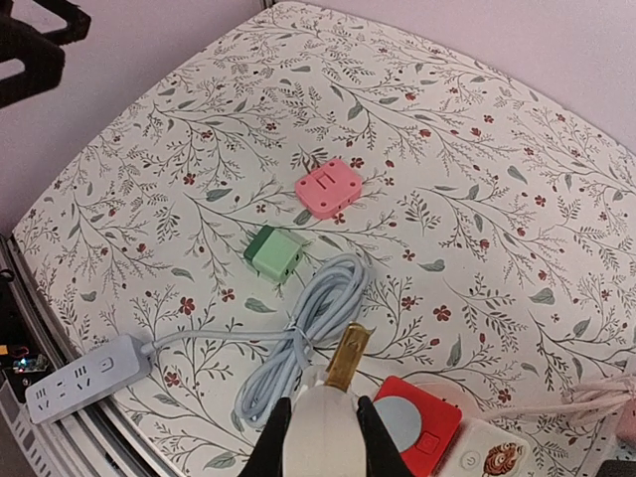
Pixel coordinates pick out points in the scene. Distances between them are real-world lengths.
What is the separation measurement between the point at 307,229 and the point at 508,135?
30.9cm

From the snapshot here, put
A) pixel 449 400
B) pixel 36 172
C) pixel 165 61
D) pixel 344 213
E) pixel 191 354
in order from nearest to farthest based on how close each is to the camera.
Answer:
pixel 449 400 → pixel 191 354 → pixel 344 213 → pixel 36 172 → pixel 165 61

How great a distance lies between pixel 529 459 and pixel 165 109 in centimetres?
64.9

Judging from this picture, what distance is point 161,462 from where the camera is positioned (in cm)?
25.3

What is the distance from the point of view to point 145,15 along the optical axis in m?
0.448

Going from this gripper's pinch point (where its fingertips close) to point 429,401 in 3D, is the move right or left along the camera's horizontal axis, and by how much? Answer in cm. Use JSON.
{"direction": "right", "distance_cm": 7.0}

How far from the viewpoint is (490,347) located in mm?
288

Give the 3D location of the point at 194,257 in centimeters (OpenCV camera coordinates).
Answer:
(-13.5, 2.3, 35.1)

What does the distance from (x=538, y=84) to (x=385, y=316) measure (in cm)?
46.9

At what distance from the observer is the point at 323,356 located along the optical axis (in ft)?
0.975

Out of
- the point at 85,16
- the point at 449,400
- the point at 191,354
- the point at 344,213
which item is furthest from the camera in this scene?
the point at 344,213

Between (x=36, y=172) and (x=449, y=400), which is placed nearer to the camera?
(x=449, y=400)

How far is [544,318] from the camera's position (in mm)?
294

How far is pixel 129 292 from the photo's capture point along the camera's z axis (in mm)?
336

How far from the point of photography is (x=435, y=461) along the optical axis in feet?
0.571

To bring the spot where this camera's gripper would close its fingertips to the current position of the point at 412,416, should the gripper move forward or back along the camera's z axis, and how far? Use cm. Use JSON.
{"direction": "forward", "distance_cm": 8.5}

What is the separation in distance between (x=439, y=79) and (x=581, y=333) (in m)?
0.403

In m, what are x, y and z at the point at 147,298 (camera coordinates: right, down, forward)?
(-0.186, 0.067, 0.332)

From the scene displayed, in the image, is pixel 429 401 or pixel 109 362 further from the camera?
pixel 109 362

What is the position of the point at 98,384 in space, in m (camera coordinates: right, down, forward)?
(-0.216, 0.144, 0.262)

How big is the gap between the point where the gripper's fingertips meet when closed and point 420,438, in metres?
0.132

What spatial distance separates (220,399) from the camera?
283 millimetres

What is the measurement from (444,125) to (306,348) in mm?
331

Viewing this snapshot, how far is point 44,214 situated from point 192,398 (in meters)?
0.371

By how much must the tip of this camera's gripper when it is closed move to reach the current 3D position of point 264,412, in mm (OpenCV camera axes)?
(-49, 100, 173)

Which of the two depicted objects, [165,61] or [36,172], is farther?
[165,61]

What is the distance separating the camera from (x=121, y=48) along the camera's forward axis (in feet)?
1.480
